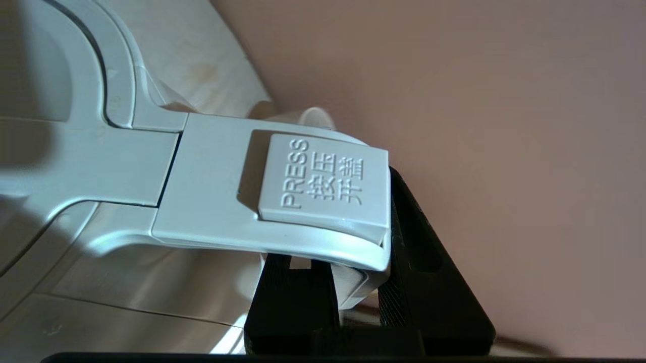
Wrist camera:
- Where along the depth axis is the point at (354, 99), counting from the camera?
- 0.419 metres from the camera.
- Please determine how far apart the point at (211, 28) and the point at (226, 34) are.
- Somewhere around 0.022 metres.
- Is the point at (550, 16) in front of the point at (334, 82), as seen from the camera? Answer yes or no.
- yes
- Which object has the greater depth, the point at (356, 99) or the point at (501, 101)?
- The point at (356, 99).
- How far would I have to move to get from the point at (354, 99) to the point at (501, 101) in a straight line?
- Around 0.170 metres, point to point.
